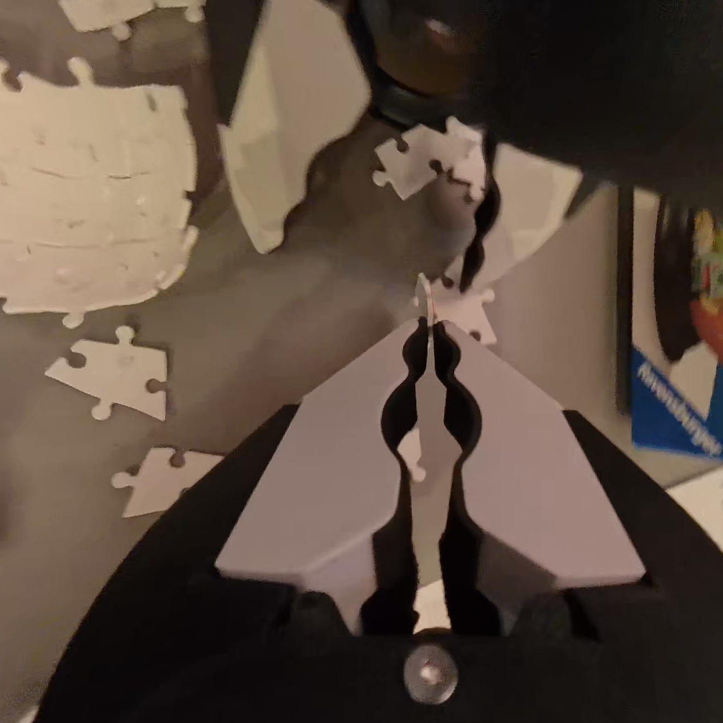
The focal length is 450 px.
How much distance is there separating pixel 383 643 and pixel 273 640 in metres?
0.016

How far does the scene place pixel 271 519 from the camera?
74 millimetres

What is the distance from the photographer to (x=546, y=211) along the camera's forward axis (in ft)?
0.445

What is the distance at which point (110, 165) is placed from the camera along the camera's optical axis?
17.3 centimetres

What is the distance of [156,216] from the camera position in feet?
0.575

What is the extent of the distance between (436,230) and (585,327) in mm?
84

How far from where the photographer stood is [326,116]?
0.118 m

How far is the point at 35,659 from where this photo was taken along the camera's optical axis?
179 mm

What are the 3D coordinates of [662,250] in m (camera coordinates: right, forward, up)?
(0.129, 0.173, 0.047)

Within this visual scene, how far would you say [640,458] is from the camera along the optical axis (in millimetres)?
200

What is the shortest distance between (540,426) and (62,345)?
6.76 inches

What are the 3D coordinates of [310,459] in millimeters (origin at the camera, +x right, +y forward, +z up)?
(-8, 84, -18)

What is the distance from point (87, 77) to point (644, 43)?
18.8 centimetres

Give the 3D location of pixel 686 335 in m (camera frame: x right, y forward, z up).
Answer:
(0.132, 0.162, 0.011)

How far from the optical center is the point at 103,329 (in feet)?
0.598

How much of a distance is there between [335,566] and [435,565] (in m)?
0.143

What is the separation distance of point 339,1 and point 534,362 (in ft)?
0.496

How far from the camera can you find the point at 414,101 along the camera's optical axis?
0.185 m
